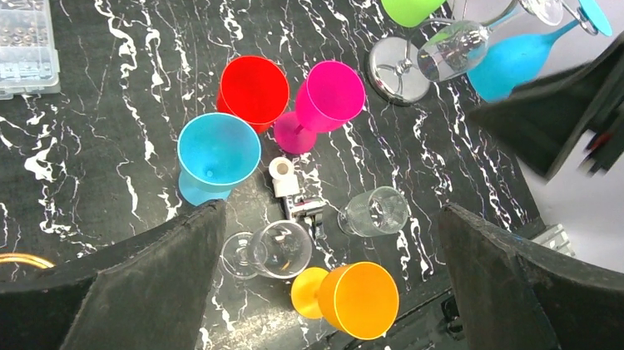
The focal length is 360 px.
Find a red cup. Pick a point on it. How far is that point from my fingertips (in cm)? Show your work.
Where the fingertips would meet: pixel (330, 208), depth ≈ 14.9 cm
Red cup: pixel (253, 95), depth ≈ 47.4 cm
Forward = object depth − fingertip depth = 47.4 − 14.9 = 32.5 cm
Right of the fingertips ≈ -10.7 cm
Down from the fingertips ≈ -11.0 cm
Total distance = √(forward² + right² + down²) = √(32.5² + (-10.7)² + (-11.0)²) = 35.9 cm
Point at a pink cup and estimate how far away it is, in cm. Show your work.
Location: (331, 91)
Opposite edges: (297, 95), (342, 125)
Size in the image = √((342 − 297)² + (125 − 95)²) = 54 px
Actual size ≈ 7.0 cm
Depth = focal length × actual size ÷ size in the image = 360 × 7.0 ÷ 54 = 46.7 cm
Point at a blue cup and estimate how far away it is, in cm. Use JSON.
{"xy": [219, 149], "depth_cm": 44.6}
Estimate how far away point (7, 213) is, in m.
0.422
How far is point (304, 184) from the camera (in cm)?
58.9
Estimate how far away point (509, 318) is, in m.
0.090
